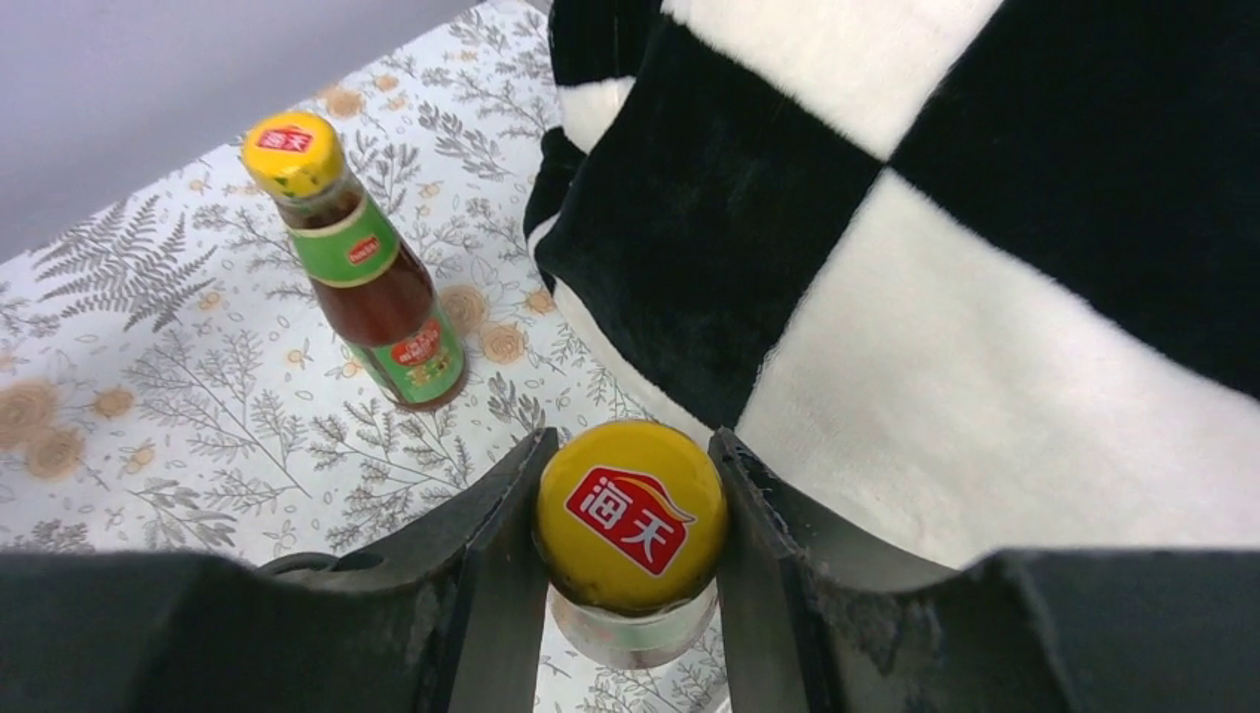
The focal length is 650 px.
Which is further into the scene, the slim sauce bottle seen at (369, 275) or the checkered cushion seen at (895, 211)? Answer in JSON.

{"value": "slim sauce bottle"}

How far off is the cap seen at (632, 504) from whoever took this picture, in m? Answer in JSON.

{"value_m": 0.103}

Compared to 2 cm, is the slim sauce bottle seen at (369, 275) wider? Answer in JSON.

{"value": true}

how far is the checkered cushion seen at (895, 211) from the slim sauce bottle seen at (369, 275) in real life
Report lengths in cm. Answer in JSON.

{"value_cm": 20.9}

